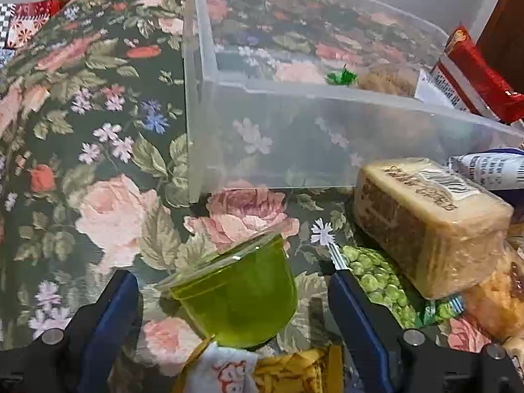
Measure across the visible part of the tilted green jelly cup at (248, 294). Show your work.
Real span ~ 4.4 cm
Endpoints: (190, 321), (293, 274)
Span in pixels = sqrt((293 - 190)**2 + (321 - 274)**2) = 113 px
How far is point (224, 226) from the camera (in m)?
0.15
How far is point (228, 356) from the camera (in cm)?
9.9
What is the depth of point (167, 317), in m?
0.12
